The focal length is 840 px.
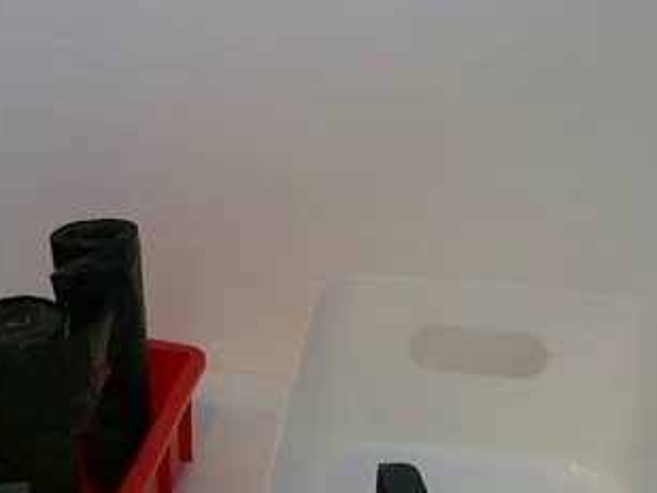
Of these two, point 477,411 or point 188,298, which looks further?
point 188,298

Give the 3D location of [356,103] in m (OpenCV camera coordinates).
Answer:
(0.016, -0.091, 0.538)

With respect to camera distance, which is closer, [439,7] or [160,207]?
[439,7]

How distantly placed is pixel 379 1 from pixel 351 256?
168 millimetres

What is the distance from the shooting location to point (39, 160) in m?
0.58

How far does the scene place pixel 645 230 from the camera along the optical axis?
548 millimetres

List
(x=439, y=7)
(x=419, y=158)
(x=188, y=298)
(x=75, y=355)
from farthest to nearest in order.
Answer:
1. (x=188, y=298)
2. (x=419, y=158)
3. (x=439, y=7)
4. (x=75, y=355)

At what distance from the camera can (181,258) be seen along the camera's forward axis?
59.5cm

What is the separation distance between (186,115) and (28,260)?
0.17m

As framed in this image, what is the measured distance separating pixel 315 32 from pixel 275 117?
0.197 feet

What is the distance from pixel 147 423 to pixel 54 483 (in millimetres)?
119

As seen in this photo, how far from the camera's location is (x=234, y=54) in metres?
0.53

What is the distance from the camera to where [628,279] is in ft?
1.84

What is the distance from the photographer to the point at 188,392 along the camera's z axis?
0.47m

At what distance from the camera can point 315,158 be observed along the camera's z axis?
1.821 feet

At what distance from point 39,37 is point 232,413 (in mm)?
290

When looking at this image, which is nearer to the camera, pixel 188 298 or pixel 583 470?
pixel 583 470

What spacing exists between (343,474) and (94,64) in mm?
310

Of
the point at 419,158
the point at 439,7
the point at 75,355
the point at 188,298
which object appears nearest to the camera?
the point at 75,355

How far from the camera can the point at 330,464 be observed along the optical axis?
0.52 meters

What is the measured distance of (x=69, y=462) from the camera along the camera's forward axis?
354 mm

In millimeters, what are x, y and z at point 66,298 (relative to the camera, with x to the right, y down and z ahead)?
(-134, 27, 416)

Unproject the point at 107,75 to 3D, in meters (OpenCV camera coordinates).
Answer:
(-0.148, -0.116, 0.548)
